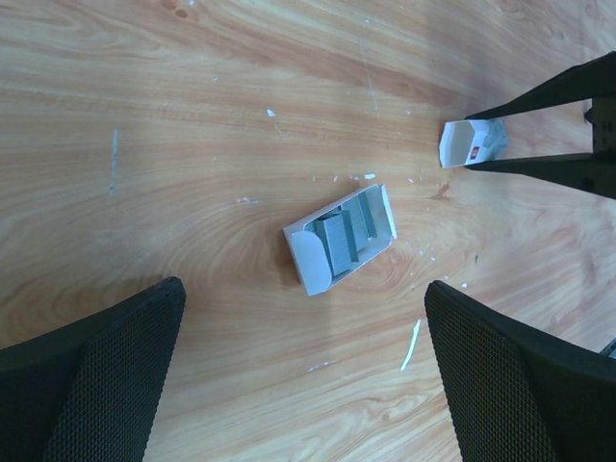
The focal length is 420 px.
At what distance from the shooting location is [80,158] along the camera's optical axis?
13.1 centimetres

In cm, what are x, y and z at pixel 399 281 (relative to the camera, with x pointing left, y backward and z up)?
(-5.4, -24.5, -3.0)

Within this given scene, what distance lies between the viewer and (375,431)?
23.1 cm

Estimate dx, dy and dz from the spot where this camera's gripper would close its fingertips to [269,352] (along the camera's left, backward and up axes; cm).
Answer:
(1.5, -3.2, -3.3)

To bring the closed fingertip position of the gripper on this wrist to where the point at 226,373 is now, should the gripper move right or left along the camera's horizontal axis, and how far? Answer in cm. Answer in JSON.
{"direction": "left", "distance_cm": 3.1}

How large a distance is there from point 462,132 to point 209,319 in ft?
0.642

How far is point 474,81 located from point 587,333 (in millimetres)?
377

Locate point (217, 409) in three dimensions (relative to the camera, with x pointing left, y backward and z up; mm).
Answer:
(36, -164, -71)

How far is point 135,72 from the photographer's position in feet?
0.467

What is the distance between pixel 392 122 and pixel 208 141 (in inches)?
4.71

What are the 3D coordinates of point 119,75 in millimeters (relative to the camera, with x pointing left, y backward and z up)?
(63, -139, 52)

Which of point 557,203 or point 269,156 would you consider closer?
point 269,156

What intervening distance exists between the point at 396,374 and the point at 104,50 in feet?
0.707

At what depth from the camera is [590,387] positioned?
0.063 m

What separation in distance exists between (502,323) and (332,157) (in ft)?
0.414

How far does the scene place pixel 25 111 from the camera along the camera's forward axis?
0.396 ft

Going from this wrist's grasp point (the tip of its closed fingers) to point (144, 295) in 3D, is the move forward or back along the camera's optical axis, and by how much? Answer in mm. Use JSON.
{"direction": "back", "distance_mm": 28}

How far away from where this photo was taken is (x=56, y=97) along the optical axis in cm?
12.6

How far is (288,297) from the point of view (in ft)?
0.618

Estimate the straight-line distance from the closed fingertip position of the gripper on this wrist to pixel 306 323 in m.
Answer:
0.052

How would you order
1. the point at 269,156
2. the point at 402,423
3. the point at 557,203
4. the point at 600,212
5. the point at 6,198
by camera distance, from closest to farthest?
the point at 6,198, the point at 269,156, the point at 402,423, the point at 557,203, the point at 600,212

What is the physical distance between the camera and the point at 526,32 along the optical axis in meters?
0.369

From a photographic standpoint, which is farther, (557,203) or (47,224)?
(557,203)

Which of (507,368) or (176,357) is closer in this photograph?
(507,368)

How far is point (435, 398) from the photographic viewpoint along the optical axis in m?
0.272

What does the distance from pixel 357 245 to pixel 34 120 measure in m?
0.137

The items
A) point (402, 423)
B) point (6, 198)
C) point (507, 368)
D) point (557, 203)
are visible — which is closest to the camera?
point (507, 368)
